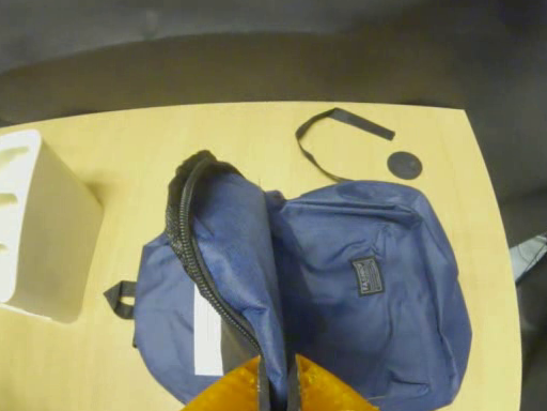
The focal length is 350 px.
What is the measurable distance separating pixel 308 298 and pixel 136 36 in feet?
1.706

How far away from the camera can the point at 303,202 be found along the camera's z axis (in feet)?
1.475

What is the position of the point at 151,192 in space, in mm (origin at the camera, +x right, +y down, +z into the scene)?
(-199, -28, 553)

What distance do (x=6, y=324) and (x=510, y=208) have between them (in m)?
1.125

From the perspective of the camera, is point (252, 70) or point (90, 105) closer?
point (252, 70)

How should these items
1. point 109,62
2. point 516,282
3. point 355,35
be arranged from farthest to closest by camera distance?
point 516,282, point 109,62, point 355,35

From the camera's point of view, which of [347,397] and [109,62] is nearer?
[347,397]

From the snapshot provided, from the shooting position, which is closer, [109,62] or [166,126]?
[109,62]

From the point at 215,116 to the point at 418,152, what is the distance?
365 millimetres

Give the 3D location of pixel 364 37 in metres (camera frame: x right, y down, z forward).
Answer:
(0.132, -0.282, 0.455)

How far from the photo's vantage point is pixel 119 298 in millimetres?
447

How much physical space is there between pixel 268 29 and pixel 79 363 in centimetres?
61.4

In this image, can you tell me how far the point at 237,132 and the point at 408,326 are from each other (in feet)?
1.452

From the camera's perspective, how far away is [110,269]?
1.583 ft

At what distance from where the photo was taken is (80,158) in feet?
2.060

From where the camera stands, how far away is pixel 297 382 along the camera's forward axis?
11.7 centimetres

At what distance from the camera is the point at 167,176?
1.859ft

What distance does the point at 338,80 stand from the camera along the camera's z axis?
555 millimetres

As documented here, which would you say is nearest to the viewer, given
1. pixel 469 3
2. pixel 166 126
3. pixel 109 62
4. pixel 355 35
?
pixel 469 3

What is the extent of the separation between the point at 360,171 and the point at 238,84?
27.6 centimetres

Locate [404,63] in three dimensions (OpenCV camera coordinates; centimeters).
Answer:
(20.3, -25.8, 48.9)

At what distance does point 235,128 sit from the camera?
23.82 inches

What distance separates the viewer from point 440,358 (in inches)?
12.66
